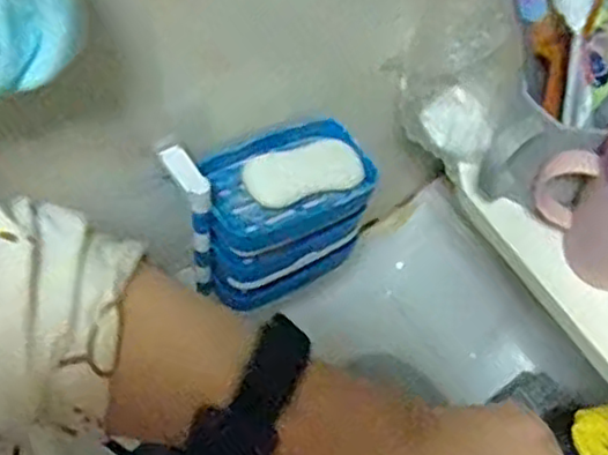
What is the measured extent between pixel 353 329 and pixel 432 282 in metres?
0.096

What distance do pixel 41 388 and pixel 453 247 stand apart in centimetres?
56.0

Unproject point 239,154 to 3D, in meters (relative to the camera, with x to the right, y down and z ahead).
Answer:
(-0.046, -0.052, 0.574)

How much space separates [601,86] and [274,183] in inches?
9.30

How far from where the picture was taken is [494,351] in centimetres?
77.9

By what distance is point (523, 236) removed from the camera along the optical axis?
0.579 m

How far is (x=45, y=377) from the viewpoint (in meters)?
0.293

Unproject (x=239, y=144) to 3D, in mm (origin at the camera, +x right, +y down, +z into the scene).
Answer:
(-46, -59, 573)

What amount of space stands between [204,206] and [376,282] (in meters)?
0.327

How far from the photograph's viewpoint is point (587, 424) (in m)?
0.583

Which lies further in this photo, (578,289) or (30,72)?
(578,289)

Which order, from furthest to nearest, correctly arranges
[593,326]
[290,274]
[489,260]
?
[489,260], [290,274], [593,326]

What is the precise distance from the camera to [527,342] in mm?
768

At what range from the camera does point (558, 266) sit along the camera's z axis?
572 millimetres

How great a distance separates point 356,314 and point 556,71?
363mm

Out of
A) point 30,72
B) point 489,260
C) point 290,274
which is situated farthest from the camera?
point 489,260

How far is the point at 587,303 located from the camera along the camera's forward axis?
0.563 m

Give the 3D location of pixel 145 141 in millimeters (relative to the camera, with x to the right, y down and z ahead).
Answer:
(-104, -56, 523)

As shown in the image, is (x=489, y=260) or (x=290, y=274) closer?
(x=290, y=274)

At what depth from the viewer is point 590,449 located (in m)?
0.573

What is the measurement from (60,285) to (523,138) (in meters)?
0.327

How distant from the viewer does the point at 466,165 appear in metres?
0.595

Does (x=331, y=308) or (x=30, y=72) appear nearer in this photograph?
(x=30, y=72)
